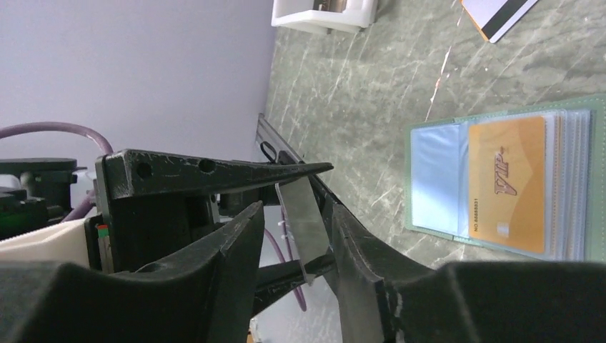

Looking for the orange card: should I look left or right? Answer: right
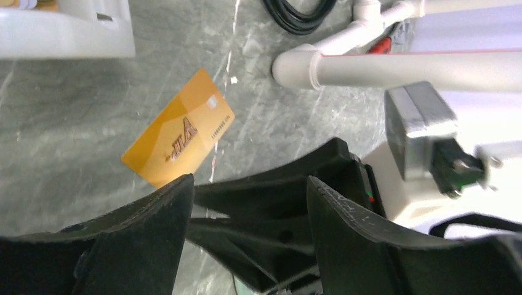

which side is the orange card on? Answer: left
